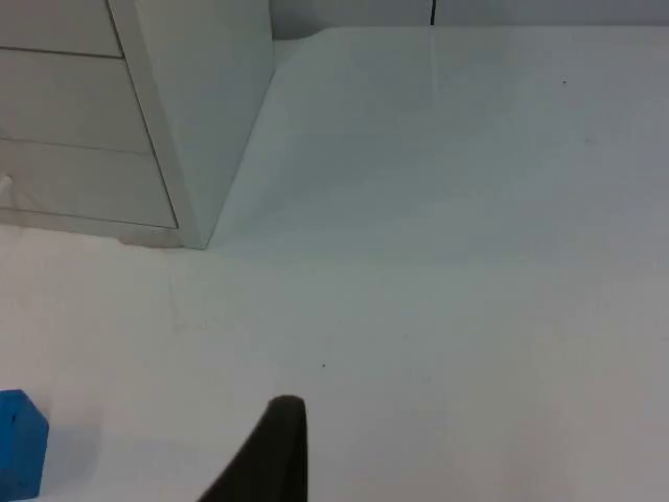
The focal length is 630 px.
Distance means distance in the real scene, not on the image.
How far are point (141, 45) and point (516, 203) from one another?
1.033ft

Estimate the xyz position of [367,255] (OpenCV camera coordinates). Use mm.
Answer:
(27, -10, 496)

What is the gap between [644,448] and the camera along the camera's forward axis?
0.388 meters

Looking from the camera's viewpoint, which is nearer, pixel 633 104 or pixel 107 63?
pixel 107 63

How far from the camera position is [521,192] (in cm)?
53.5

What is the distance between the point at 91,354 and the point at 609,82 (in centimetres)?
53.5

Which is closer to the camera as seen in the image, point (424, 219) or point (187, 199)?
point (187, 199)

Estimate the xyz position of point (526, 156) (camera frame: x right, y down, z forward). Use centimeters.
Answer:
(17.0, -9.9, 56.4)

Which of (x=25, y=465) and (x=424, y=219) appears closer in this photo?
(x=25, y=465)

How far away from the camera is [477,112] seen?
60.7cm

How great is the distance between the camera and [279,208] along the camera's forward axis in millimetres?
533

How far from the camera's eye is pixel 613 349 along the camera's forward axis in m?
0.434

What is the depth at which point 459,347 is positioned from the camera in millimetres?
439

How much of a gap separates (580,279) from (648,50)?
0.333 metres

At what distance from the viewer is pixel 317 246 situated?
1.654 ft

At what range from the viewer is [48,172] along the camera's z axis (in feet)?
1.514

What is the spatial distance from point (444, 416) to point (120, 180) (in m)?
0.275
